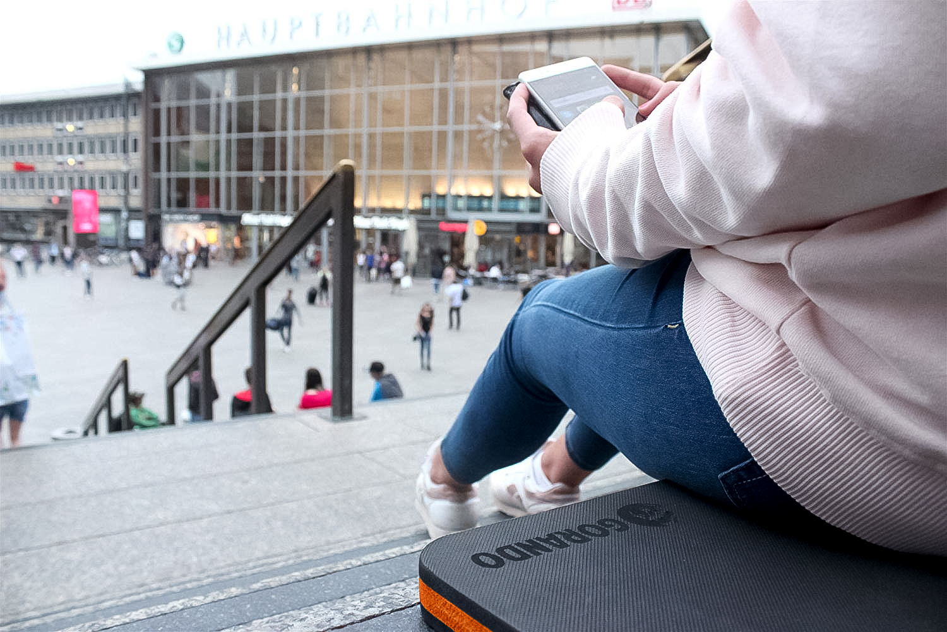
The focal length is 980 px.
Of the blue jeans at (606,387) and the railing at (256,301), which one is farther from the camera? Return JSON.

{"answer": "railing"}

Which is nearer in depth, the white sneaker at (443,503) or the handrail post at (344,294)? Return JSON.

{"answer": "white sneaker"}

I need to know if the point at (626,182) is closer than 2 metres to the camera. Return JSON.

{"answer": true}

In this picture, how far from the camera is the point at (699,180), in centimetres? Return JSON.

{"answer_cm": 125.0}

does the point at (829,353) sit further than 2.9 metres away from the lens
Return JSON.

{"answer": false}

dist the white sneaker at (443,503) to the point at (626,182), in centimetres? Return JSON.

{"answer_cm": 76.2}

